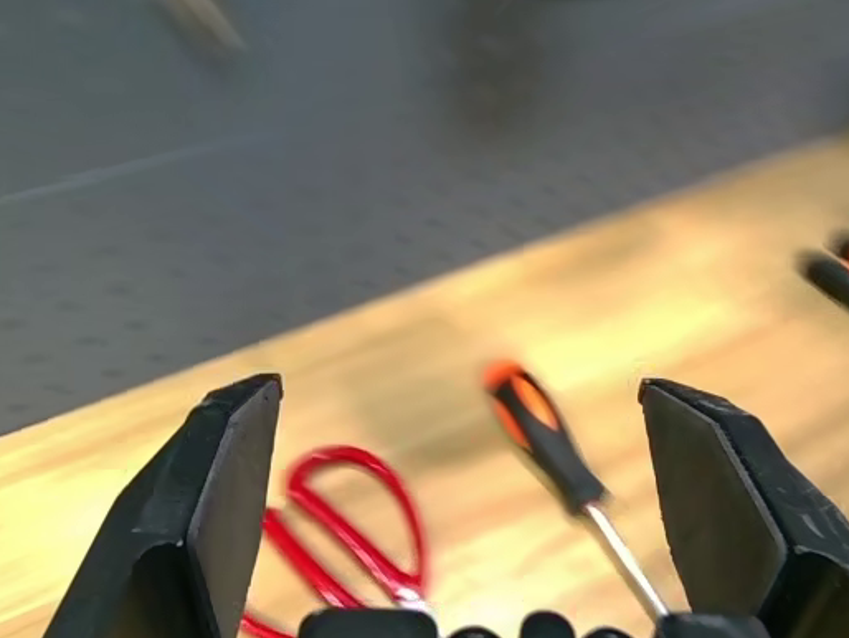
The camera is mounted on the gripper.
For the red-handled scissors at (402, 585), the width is 4 centimeters.
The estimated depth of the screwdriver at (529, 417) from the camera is 31 centimeters.
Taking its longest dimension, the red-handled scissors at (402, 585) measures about 8 centimeters.
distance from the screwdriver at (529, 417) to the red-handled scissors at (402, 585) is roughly 10 centimeters
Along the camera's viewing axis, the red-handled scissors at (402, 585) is 28 centimeters out.
